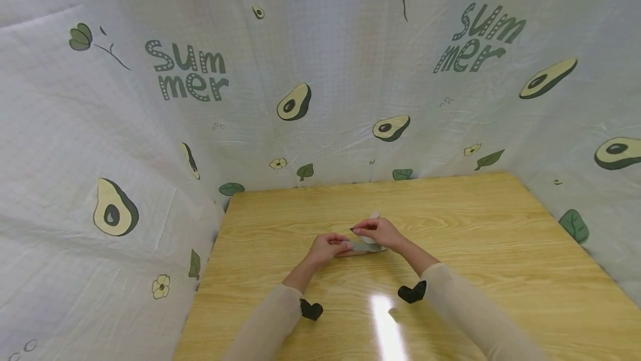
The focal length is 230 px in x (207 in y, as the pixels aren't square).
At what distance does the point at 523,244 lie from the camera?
607 mm

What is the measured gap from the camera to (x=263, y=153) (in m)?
0.690

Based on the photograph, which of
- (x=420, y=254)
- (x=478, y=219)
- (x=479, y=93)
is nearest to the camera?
(x=420, y=254)

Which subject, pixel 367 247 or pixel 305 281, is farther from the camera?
pixel 367 247

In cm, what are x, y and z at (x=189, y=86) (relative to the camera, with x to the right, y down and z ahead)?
(-29.3, -23.6, 51.6)

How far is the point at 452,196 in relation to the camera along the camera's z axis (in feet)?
2.471

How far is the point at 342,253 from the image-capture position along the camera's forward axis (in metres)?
0.566

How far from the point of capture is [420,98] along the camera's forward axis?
540 mm

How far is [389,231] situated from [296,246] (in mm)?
284

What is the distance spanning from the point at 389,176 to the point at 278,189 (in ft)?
1.343

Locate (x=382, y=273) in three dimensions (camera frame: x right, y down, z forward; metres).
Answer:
(0.166, 0.271, 0.601)

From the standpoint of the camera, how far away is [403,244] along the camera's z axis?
1.618 ft

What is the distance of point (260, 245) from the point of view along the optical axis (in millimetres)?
691

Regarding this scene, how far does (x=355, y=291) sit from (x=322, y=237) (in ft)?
0.556

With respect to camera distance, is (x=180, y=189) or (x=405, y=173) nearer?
(x=180, y=189)

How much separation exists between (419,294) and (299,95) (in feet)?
1.764

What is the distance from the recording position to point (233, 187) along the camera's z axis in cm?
82.6

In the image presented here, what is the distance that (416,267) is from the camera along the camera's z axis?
47.4 cm

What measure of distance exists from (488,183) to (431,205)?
0.767 feet

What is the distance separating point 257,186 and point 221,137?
267 millimetres

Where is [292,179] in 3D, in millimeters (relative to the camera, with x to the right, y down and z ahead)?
(-96, -4, 807)

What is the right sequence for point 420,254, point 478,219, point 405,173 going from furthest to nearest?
point 405,173 > point 478,219 > point 420,254

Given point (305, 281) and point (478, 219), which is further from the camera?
point (478, 219)
